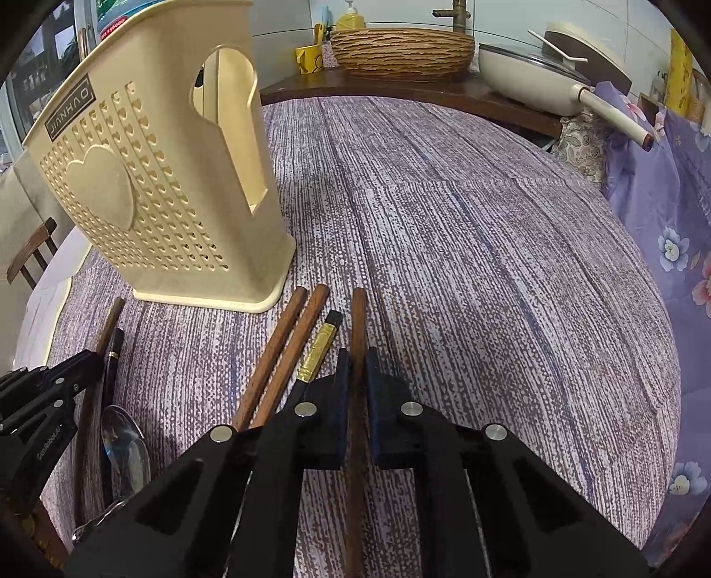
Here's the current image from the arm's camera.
Tell me if the spot at [520, 343] is nearer to the camera than 2 inches.
no
Estimate the distance from the camera to the spot at [381, 313]. A rough figure will do. Tell me briefly.
Close to 6 inches.
Is it the case that the spot at [484, 387] lies farther from the camera than the spot at [452, 119]?
no
Give the depth of the spot at [167, 366] relative to the camera. A rough figure will do. Tell me briefly.
Somewhere near 5 inches.
Is the spot at [413, 126] less than 25 inches away from where the picture was taken?
yes
What is the distance between the camera and the spot at [506, 180]? A rough figure will do. Tell me briefly.
About 9 inches from the camera.
What's the straight distance from the spot at [506, 180] over to the spot at [520, 343]? A rough figure will do. Tell me briefly.
approx 7 inches
